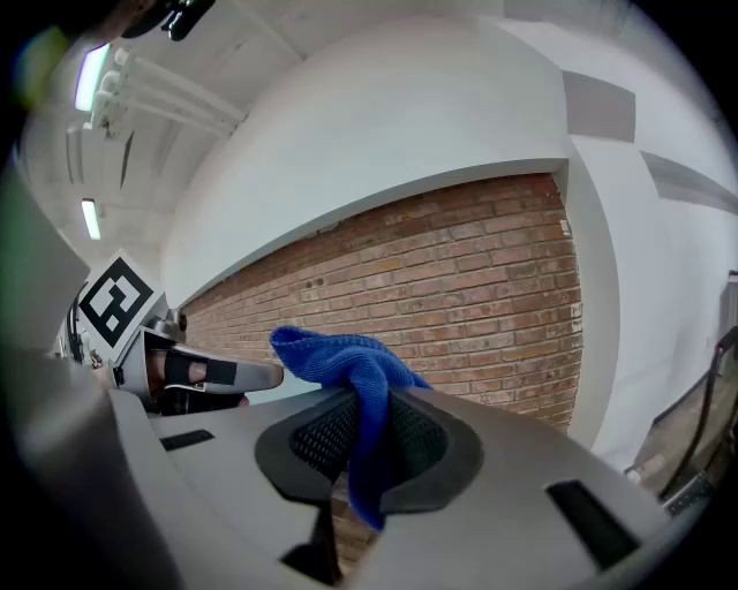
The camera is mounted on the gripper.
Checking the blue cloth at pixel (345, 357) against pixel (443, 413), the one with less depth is pixel (443, 413).
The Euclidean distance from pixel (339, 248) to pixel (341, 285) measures 16.8cm.
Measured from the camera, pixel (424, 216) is 62.5cm away.
